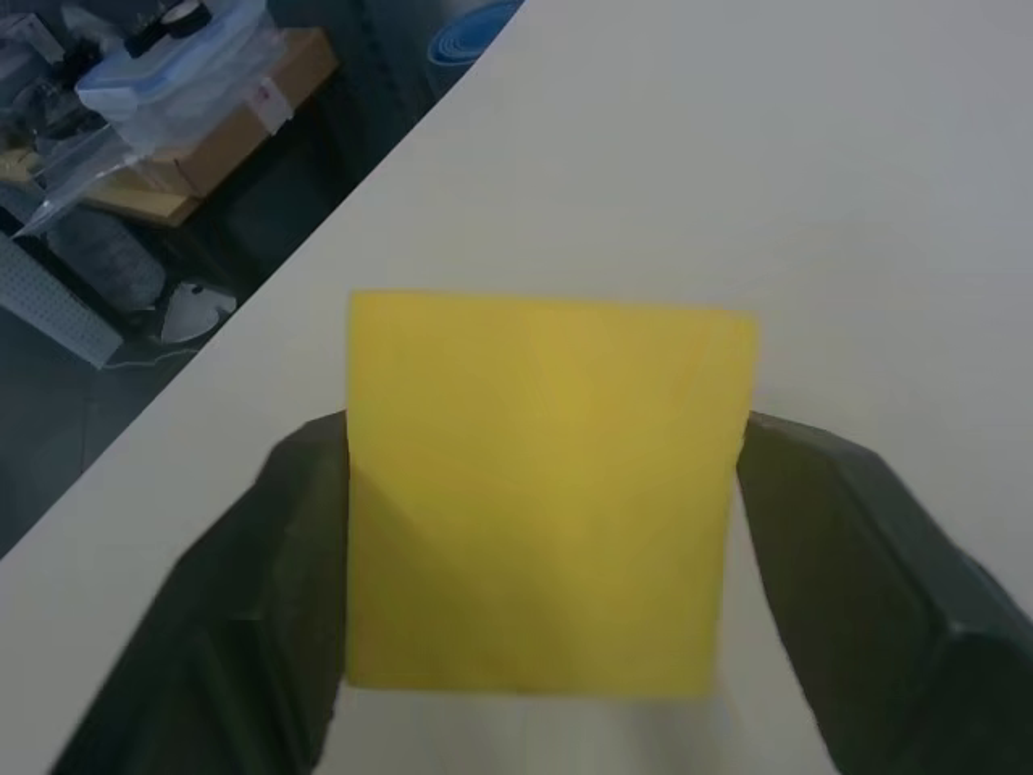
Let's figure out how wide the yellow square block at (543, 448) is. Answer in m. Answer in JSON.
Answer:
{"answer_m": 0.051}
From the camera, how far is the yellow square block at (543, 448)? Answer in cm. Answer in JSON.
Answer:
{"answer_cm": 8.5}
